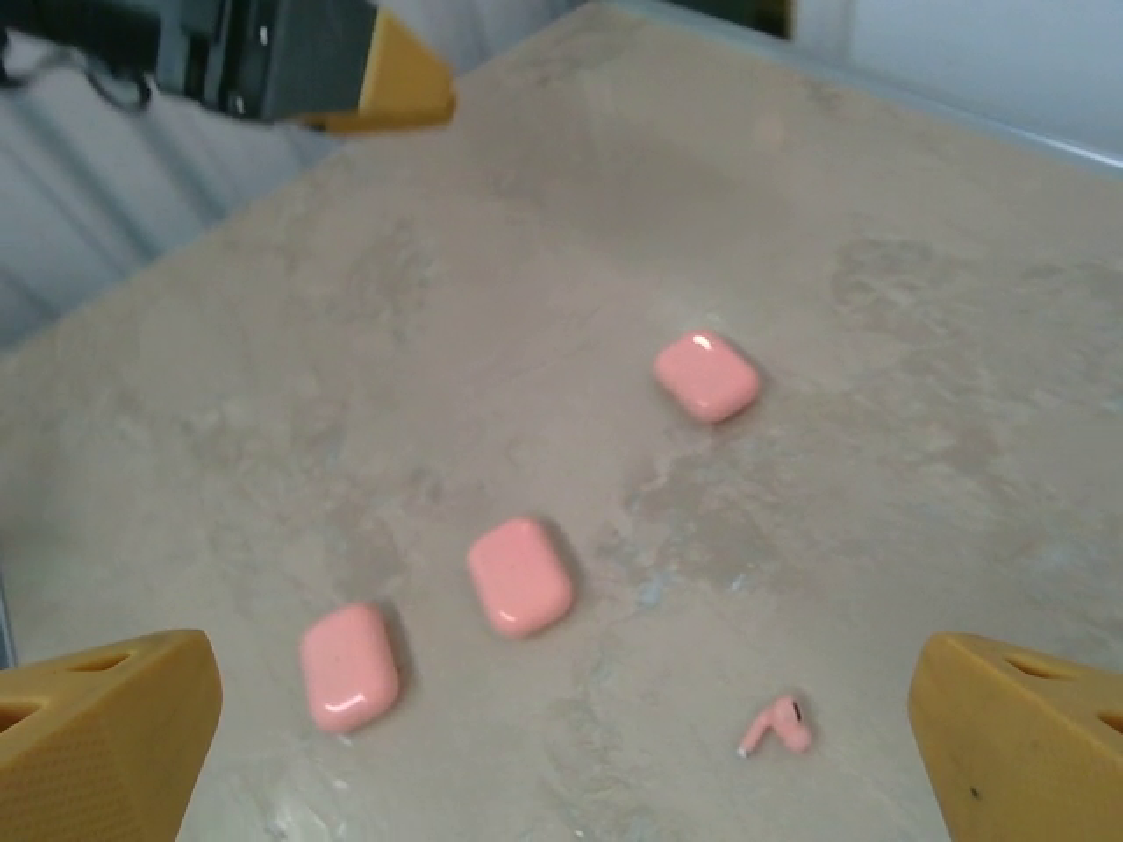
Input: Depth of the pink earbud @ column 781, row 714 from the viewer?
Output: Roughly 29.2cm.
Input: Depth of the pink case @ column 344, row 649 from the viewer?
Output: Roughly 34.6cm.
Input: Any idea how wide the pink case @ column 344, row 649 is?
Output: Roughly 4.4cm.
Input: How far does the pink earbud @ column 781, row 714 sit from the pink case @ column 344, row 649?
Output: Roughly 21.0cm.
